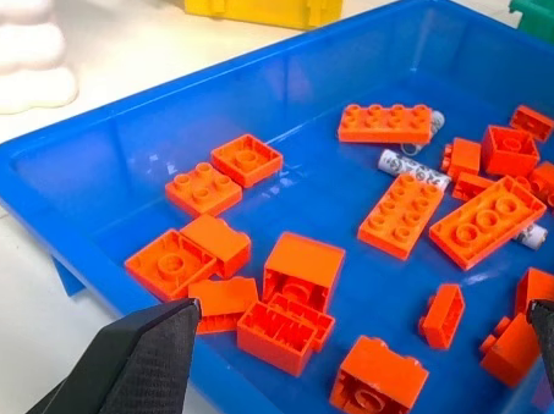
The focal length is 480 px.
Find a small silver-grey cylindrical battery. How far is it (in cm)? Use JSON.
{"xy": [396, 165], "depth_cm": 30.1}
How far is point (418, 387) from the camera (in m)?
0.178
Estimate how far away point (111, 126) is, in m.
0.221
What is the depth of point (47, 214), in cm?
17.6
